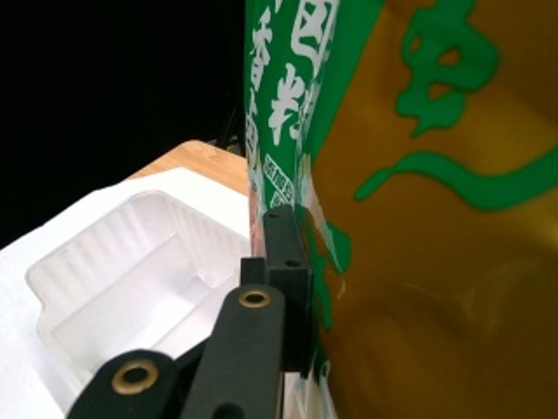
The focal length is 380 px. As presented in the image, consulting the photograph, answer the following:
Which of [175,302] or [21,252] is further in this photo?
[21,252]

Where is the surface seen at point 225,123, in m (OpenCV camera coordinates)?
(-0.219, -0.353, 1.543)

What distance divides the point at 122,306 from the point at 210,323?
0.083 meters

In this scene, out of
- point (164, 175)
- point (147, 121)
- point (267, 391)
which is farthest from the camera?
point (147, 121)

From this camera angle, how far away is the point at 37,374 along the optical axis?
31.3cm

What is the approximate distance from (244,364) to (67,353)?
28.6cm

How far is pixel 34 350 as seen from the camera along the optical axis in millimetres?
332

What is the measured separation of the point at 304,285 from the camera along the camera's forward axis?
8.3 cm

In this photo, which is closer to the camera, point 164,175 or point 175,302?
point 175,302

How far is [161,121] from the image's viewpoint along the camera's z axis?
133.7 cm

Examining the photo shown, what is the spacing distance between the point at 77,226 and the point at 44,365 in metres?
0.189

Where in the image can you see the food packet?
(471, 217)

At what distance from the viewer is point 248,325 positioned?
6.6 cm

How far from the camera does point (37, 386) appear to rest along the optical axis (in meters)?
0.305

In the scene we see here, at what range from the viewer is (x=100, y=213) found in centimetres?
47.4

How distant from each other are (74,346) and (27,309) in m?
0.122

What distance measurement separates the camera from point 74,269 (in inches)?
12.05

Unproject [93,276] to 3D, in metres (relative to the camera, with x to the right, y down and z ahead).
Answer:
(-0.161, 0.058, 0.321)
